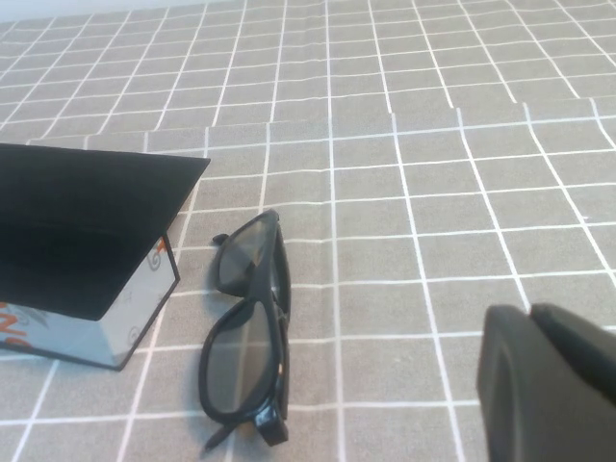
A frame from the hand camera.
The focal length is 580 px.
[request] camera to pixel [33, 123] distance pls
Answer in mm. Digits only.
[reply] 512
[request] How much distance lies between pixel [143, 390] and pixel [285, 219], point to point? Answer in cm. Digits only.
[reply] 14.1
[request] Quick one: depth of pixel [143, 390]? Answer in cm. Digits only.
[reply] 28.4
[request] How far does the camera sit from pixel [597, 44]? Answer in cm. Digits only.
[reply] 52.3
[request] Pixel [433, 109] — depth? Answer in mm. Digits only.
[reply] 464
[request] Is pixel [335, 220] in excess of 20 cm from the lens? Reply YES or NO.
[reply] YES
